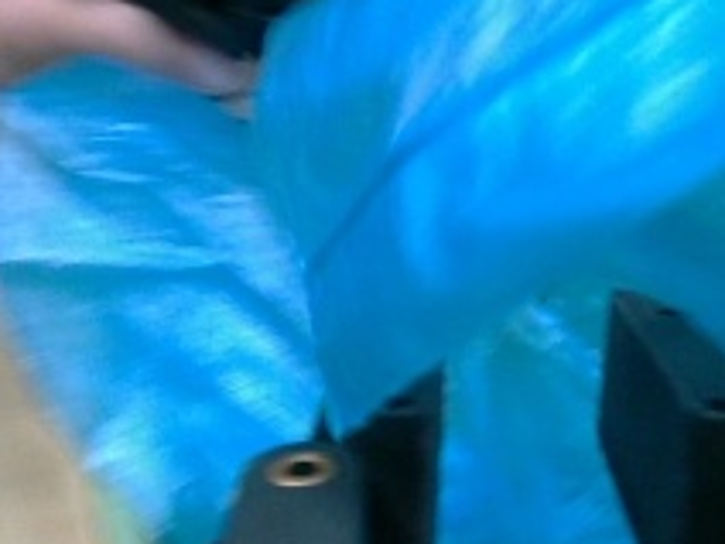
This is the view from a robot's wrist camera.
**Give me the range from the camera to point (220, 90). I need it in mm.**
roughly 194 millimetres

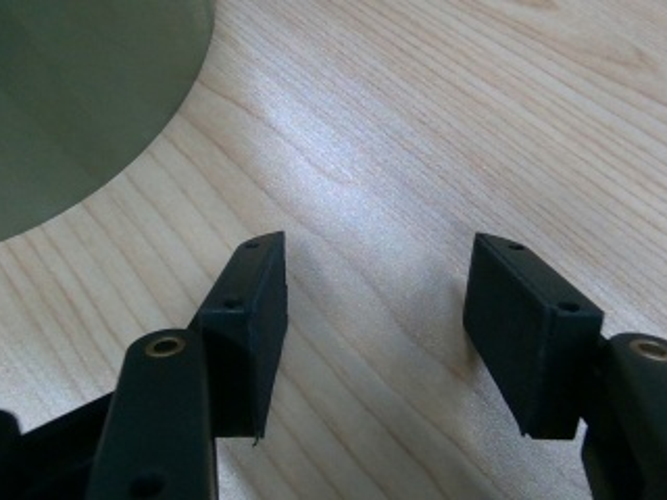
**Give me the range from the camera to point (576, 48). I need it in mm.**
roughly 140 millimetres

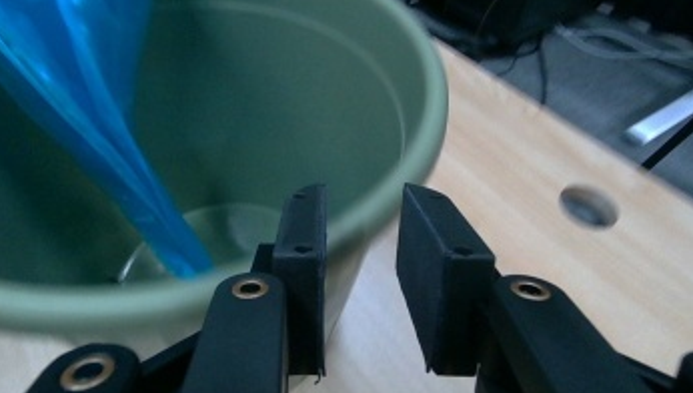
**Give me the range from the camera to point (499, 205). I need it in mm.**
roughly 394 millimetres

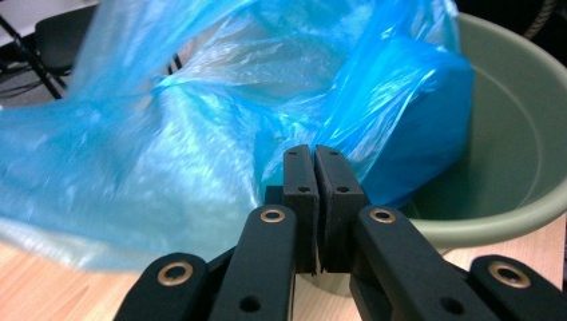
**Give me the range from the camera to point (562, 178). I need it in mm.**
roughly 138 millimetres

